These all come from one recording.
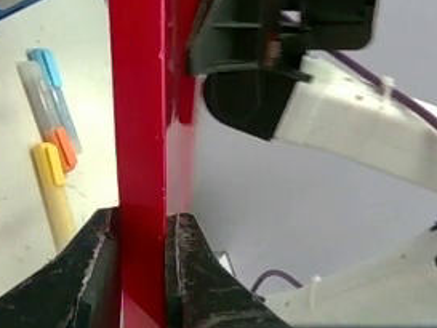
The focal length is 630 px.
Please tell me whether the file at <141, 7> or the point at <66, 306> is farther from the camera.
The file at <141, 7>, by depth.
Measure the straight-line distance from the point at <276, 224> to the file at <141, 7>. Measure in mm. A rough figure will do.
822 mm
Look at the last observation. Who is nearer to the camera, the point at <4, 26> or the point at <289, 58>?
The point at <289, 58>, it seems.
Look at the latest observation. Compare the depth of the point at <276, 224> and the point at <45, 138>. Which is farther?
The point at <276, 224> lies farther out.
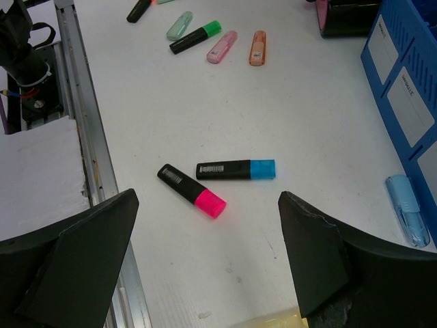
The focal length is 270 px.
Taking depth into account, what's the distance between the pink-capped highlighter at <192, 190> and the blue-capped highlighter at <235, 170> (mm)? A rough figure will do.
It comes to 62 mm.
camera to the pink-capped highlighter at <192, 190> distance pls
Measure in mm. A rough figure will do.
It's 342 mm away.
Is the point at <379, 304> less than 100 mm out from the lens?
yes
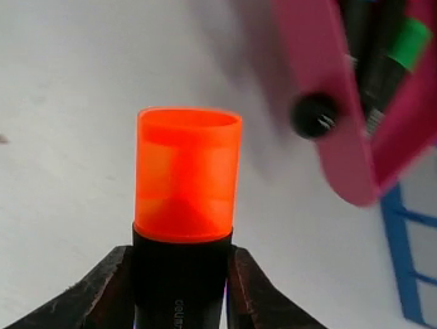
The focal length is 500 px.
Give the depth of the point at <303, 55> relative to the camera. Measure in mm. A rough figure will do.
Roughly 301 mm.
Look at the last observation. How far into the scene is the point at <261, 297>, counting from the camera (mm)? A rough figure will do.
Around 100 mm.
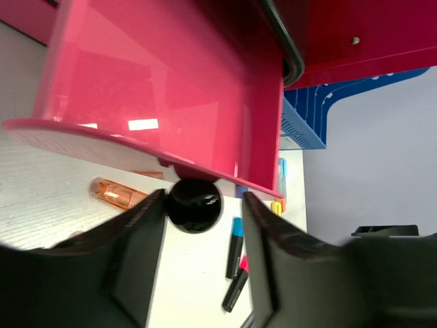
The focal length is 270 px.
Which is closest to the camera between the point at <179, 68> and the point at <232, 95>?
The point at <179, 68> is the nearer one.
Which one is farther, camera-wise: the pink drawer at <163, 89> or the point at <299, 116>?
The point at <299, 116>, I'd say.
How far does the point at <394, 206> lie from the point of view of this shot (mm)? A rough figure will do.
The point at <394, 206> sits about 793 mm away.
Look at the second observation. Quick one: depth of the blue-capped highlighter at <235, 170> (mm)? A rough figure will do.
351 mm from the camera.
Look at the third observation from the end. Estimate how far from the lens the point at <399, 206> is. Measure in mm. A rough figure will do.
Roughly 306 mm from the viewpoint.
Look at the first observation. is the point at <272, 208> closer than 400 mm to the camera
no
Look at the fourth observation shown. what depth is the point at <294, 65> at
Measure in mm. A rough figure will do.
208 mm.
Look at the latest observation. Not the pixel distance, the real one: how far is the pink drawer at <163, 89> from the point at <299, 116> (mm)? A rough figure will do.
roughly 277 mm
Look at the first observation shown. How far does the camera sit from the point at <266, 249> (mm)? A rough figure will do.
Roughly 938 mm from the viewpoint.
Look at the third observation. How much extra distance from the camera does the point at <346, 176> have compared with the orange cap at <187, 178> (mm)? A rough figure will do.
That's about 203 mm.
